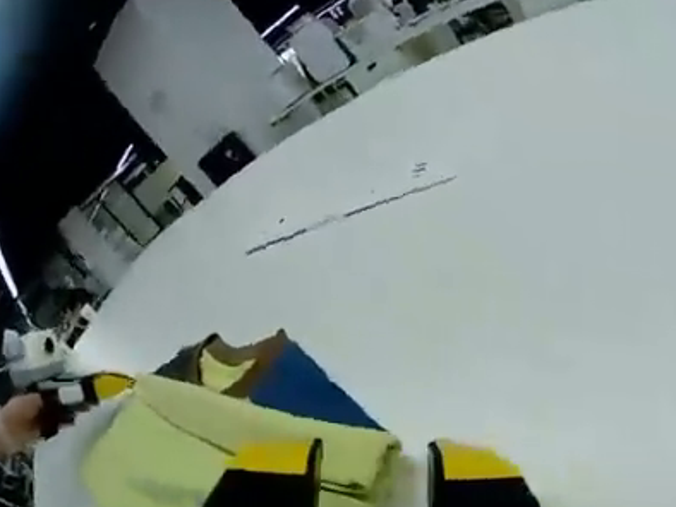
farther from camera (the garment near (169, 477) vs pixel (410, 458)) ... garment near (169, 477)
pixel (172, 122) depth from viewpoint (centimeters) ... 278.4
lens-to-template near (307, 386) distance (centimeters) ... 19.3
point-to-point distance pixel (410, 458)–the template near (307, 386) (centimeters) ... 8.0
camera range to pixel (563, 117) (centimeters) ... 23.8
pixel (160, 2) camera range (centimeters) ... 220.8
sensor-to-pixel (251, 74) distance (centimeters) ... 282.7
